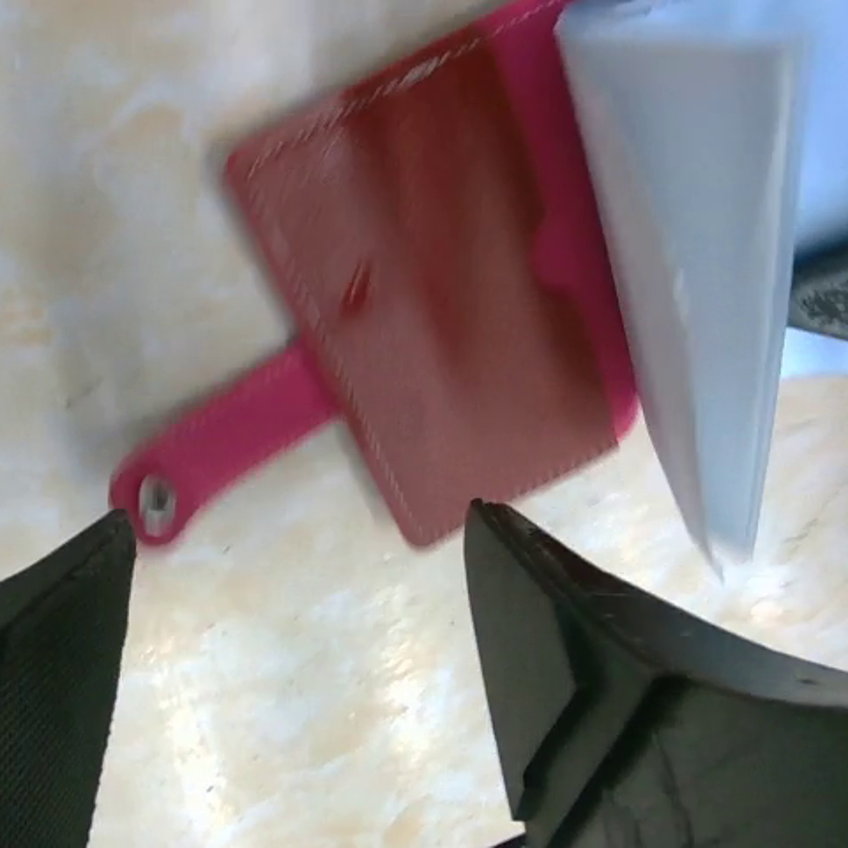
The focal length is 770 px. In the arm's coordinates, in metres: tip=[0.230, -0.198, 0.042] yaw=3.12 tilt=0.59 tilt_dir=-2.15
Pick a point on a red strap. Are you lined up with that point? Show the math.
Red strap: pixel (274, 405)
Going straight down, the gripper lands at: (267, 462)
Gap right in the image ≈ 0.002 m
Gap up in the image ≈ 0.014 m
Image right, in the arm's axes = (cos(yaw), sin(yaw)) = (cos(3.12), sin(3.12)) = (-1.000, 0.022)
Image up, in the arm's axes = (-sin(yaw), cos(yaw)) = (-0.022, -1.000)
Move = gap right × image right + gap up × image up = 0.002 × (-1.000, 0.022) + 0.014 × (-0.022, -1.000) = (-0.002, -0.014) m
New position = tip + move = (0.230, -0.198) + (-0.002, -0.014) = (0.228, -0.212) m
Length of the move = √((-0.002)² + (-0.014)²) = 0.014 m
Lined up (within 0.02 m)? 0.014 < 0.02, so yes
